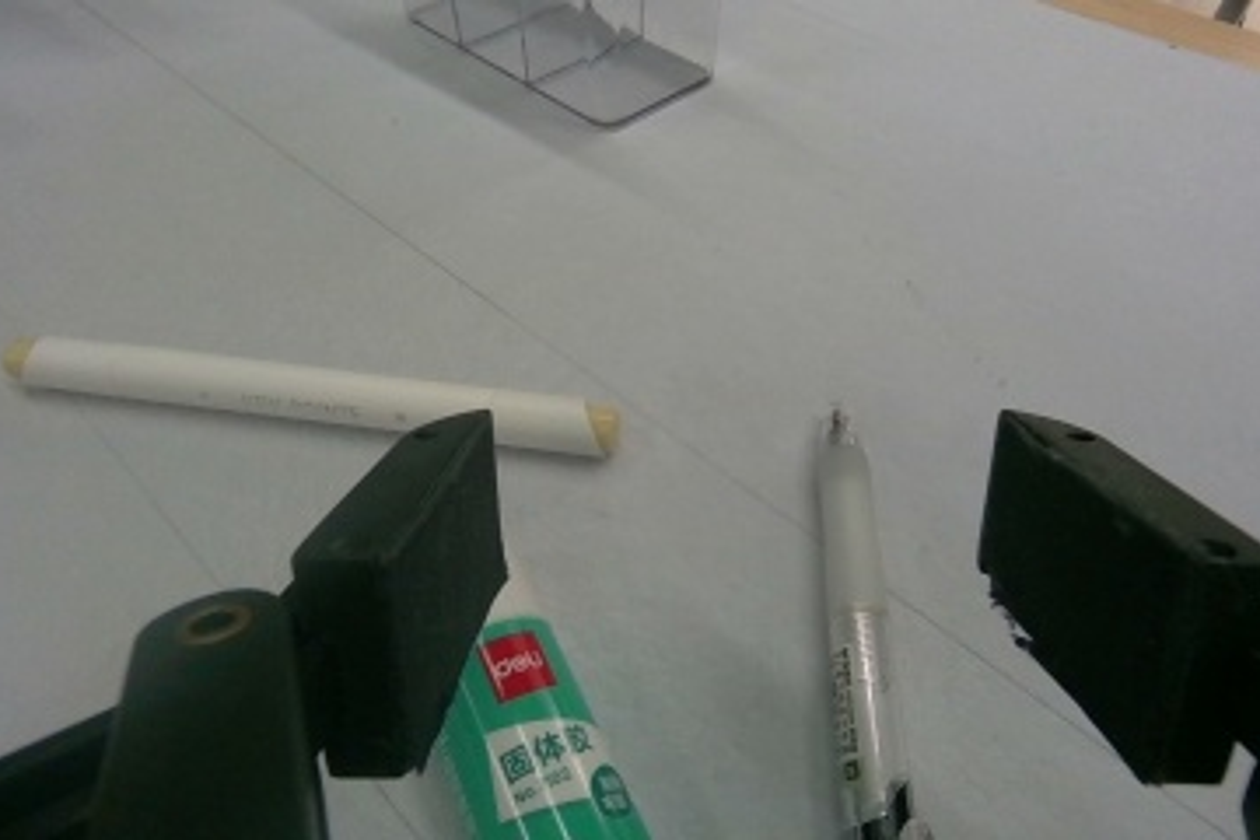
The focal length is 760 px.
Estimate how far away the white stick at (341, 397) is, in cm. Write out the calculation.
Actual size ≈ 14.8 cm
Edge pixels: (4, 356), (619, 432)
Apparent size = sqrt((619 - 4)^2 + (432 - 356)^2) = 620 px
Depth = focal length * actual size / apparent size = 760 * 14.8 / 620 = 18.1 cm
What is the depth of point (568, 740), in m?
0.12
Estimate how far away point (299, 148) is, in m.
0.25
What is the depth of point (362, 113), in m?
0.27
